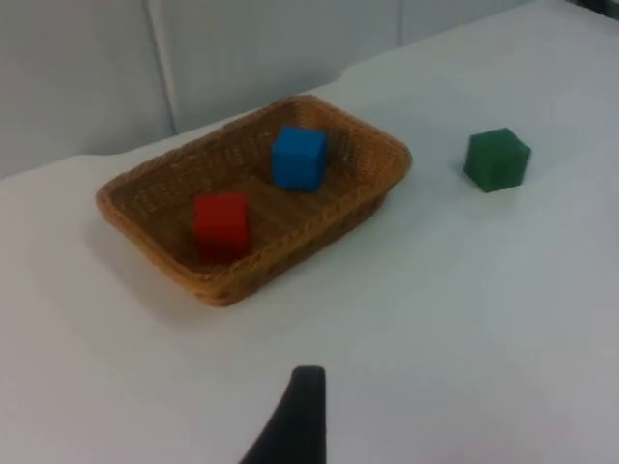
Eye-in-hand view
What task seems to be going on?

The gripper seems to be putting coloured blocks into a basket or taking them out.

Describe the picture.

A brown woven basket holding a red block and a blue block sits on a white surface, with a green block off to the right and a dark gripper tip at the bottom edge.

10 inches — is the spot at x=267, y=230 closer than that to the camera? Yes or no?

no

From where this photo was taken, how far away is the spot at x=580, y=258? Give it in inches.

about 23.6 inches

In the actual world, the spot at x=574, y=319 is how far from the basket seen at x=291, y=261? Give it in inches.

about 10.4 inches

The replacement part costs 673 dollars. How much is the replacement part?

673 dollars

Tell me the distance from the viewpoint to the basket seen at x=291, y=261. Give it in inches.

about 22.6 inches

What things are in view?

A woven basket, a red block, a blue block, a green block, a white surface and part of a dark gripper.

